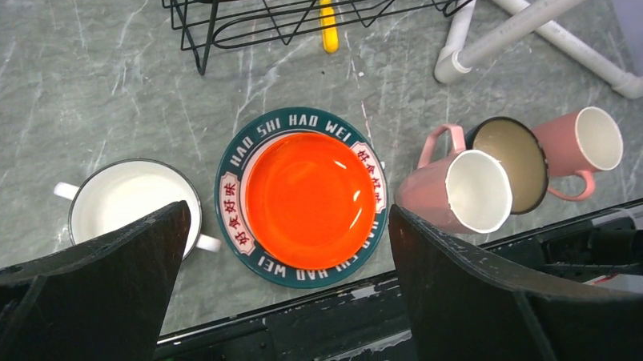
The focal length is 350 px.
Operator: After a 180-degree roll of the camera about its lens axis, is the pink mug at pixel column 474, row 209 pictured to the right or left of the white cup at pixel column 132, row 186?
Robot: left
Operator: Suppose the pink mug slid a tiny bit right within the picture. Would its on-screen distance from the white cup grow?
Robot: yes
